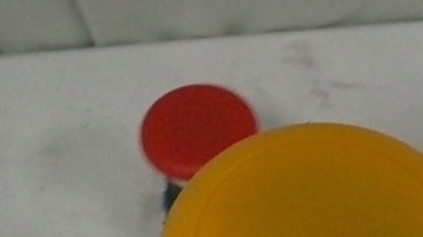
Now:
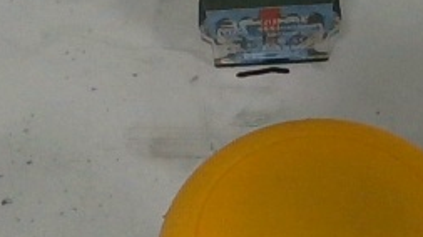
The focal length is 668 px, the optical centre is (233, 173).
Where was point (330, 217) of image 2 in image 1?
moved
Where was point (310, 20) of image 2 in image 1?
out of view
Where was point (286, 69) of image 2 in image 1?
out of view
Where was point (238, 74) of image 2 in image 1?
out of view
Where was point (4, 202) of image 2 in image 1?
out of view
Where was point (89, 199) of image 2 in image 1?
out of view
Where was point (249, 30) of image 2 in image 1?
out of view
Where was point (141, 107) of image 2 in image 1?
out of view
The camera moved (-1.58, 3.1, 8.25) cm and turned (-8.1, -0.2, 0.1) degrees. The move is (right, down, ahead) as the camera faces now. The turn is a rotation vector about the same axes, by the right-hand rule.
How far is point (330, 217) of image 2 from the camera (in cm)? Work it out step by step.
Match in image 1: it moved, so can't triangulate
Depth by eye: about 7.3 cm
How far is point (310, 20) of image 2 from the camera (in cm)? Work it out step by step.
Match in image 1: out of view, so can't triangulate
Depth by eye: about 16.8 cm
